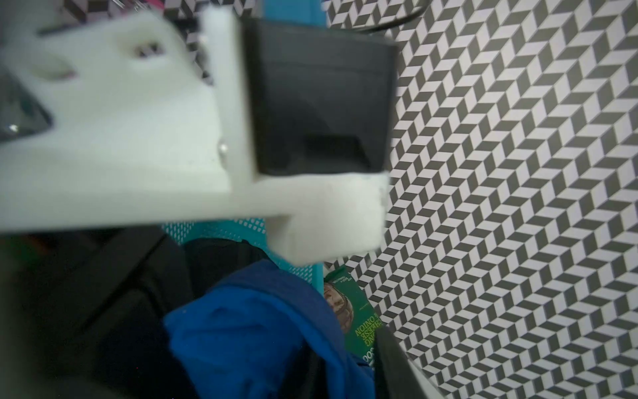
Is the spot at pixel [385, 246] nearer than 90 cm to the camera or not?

Yes

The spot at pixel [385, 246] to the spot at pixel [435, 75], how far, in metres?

0.332 m

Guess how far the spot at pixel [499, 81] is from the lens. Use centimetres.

36.5 cm

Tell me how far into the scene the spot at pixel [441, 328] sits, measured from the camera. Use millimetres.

489 mm

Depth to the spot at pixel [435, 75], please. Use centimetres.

40.6 cm

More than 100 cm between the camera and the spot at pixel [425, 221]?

No

